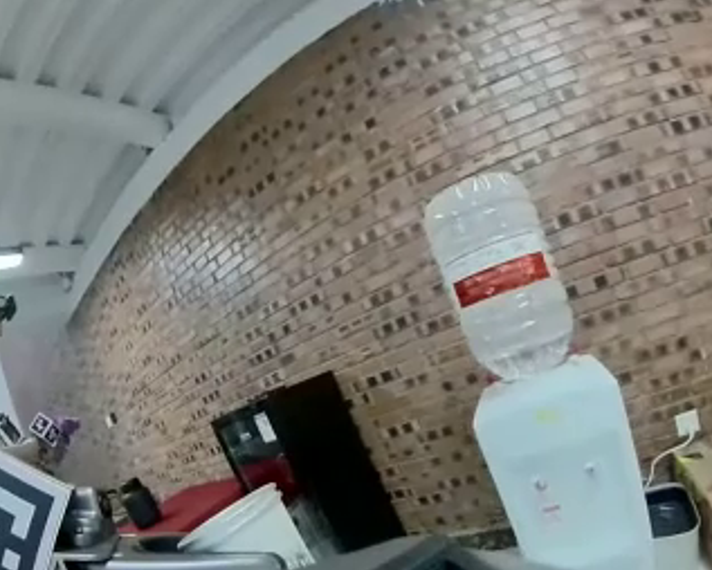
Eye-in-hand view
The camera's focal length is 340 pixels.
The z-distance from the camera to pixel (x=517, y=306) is 58.9 centimeters.
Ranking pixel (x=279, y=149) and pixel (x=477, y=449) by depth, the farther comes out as pixel (x=279, y=149).
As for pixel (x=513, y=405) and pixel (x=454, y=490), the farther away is pixel (x=454, y=490).
